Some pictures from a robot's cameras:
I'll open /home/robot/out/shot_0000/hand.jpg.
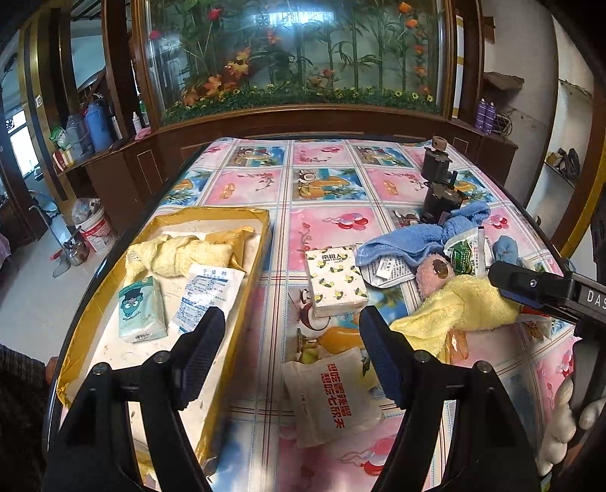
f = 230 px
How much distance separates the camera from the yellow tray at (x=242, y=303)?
~187 millimeters.
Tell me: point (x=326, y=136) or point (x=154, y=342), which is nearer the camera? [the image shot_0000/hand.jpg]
Point (x=154, y=342).
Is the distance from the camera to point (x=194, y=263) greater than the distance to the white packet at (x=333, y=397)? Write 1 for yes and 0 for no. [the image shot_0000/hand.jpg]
1
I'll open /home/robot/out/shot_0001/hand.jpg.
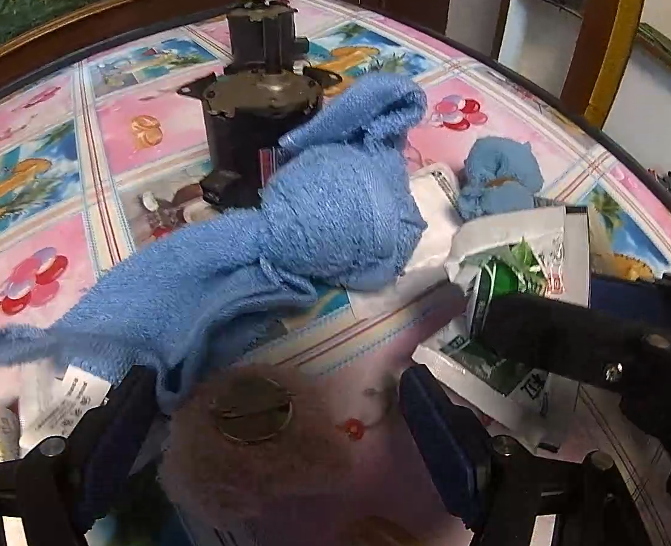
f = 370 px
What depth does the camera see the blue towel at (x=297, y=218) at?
~122 millimeters.
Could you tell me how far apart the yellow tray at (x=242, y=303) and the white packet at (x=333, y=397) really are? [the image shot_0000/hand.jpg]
~110 millimeters.
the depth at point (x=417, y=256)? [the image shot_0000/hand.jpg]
~237 millimeters.
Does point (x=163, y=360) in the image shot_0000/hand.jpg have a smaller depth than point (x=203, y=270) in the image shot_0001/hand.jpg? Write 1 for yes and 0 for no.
1
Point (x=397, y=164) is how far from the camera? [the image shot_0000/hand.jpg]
~477 millimeters.
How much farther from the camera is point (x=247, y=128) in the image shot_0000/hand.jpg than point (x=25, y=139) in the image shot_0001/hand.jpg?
947 millimeters.
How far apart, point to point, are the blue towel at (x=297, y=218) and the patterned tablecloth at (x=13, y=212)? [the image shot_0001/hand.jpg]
~208 millimeters.
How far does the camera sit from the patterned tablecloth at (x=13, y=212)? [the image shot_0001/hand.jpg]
~177 millimeters.
